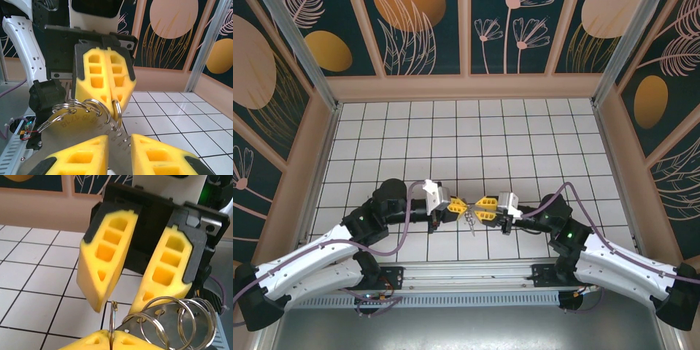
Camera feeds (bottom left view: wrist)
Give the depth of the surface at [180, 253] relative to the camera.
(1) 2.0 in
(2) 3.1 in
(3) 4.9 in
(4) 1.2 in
(3) 4.9 in
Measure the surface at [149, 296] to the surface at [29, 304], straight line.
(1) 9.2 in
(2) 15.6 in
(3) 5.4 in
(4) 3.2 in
(2) 15.6 in
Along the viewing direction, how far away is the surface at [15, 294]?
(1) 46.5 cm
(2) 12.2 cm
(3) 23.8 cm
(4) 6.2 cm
(1) 46.5 cm
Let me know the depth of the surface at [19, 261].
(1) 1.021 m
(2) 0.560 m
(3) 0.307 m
(2) 0.560 m
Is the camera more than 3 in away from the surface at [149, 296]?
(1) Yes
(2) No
(1) Yes
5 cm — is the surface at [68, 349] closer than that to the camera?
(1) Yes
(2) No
(2) No
